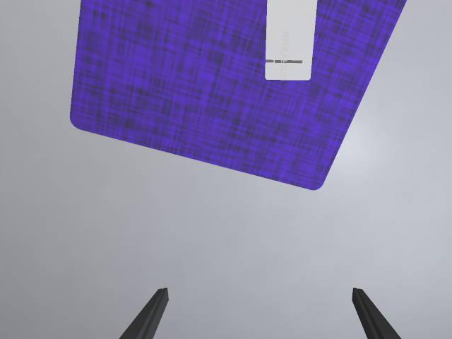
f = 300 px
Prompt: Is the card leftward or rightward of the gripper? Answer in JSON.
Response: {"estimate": "right"}

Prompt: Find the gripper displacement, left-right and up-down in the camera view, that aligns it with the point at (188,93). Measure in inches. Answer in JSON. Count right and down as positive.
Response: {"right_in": -3.3, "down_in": -3.1}

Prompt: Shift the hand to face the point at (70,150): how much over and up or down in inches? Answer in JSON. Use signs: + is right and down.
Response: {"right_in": -9.0, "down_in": -0.5}

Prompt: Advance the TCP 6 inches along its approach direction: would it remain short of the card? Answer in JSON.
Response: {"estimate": true}

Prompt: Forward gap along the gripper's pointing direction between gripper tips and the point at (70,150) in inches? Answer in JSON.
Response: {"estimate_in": 9.3}

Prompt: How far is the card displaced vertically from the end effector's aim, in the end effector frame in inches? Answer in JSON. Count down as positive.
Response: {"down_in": -5.4}

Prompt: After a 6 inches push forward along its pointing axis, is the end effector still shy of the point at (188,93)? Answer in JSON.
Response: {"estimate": true}

